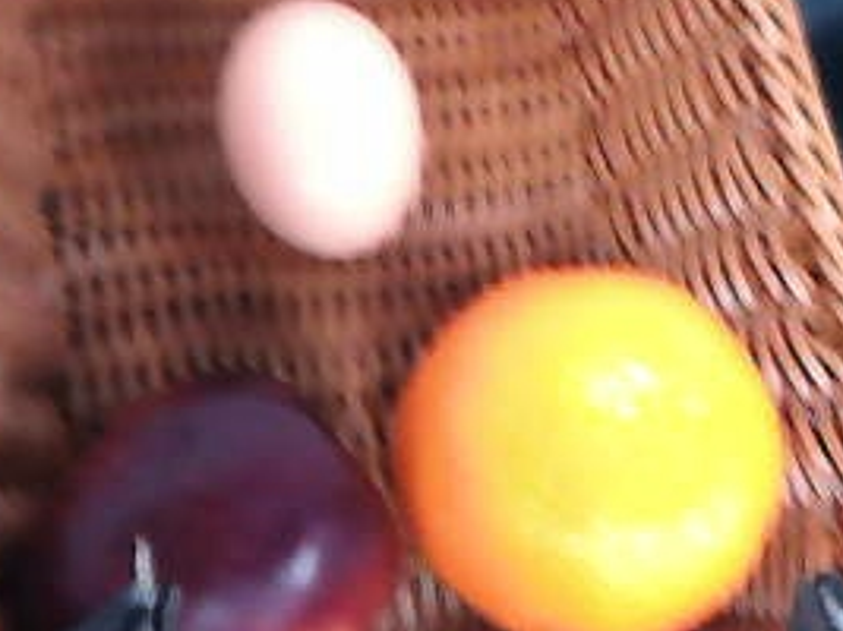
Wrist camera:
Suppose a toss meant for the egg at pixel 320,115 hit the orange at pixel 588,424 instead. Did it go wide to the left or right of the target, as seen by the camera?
right
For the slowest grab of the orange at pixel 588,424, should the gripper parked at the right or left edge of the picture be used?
left
